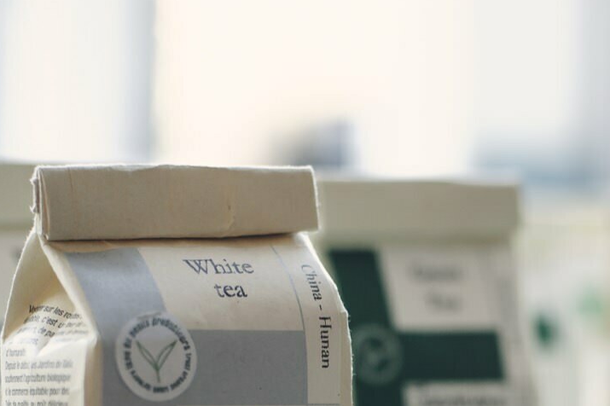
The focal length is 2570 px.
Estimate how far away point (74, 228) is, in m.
0.648
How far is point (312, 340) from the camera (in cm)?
65.7
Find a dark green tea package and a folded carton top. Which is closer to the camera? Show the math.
Dark green tea package: at (435, 405), depth ≈ 81.0 cm
Folded carton top: at (173, 200), depth ≈ 66.0 cm
Depths: 66.0 < 81.0
Answer: folded carton top
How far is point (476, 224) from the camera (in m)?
0.831
